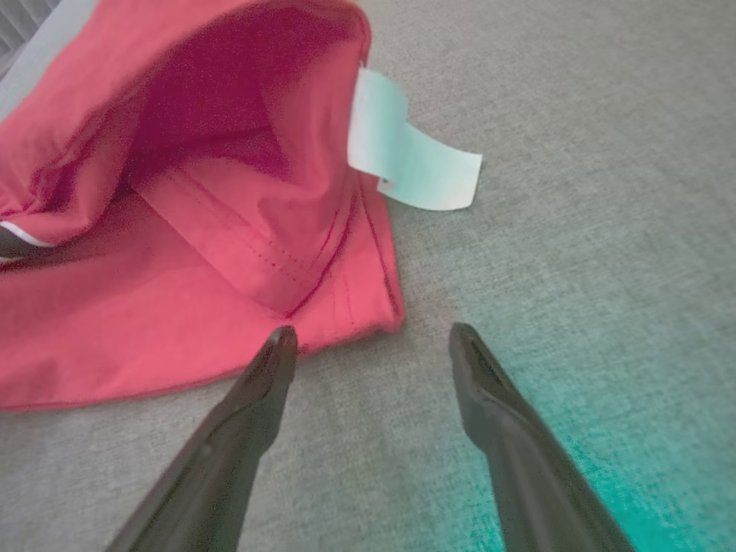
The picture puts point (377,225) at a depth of 12.8 cm.
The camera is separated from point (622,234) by 11.1 cm.
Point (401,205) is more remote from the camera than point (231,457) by 6.9 cm.
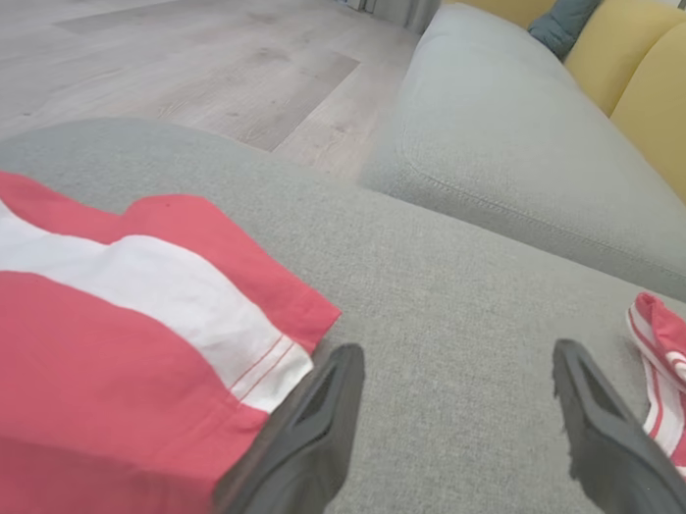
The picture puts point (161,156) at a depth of 37.2 cm.
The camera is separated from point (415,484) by 18.0 cm.
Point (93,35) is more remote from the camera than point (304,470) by 152.2 cm.
